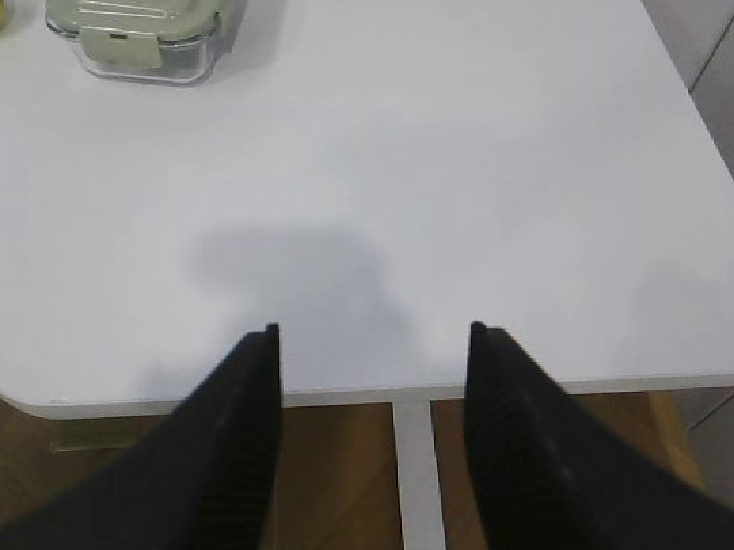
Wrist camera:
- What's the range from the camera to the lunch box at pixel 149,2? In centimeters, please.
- 38.6 centimeters
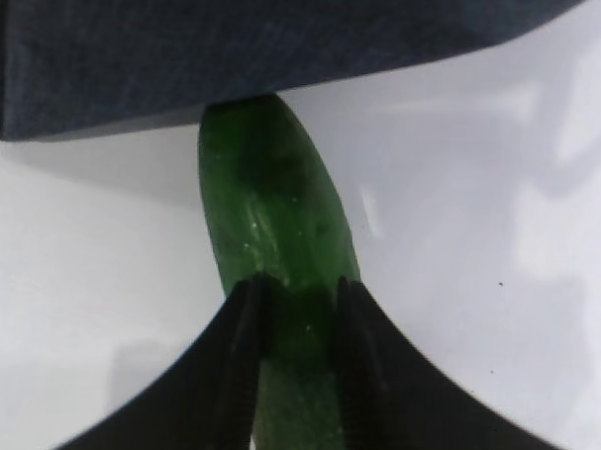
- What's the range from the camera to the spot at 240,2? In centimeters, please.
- 6.8 centimeters
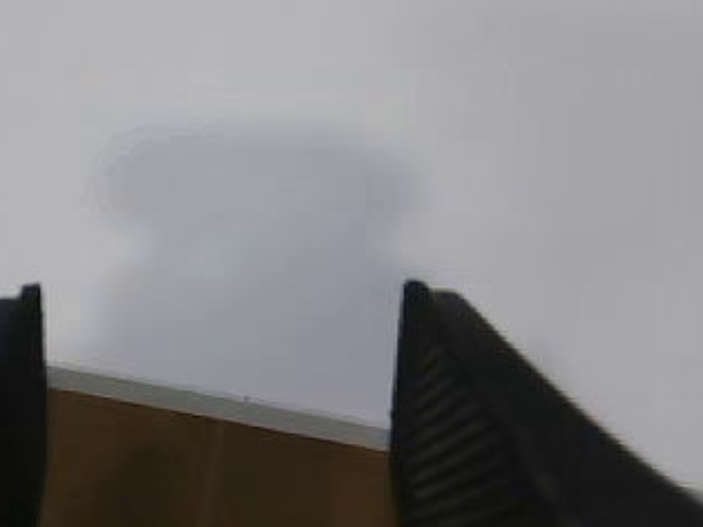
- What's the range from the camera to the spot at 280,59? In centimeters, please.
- 38.9 centimeters
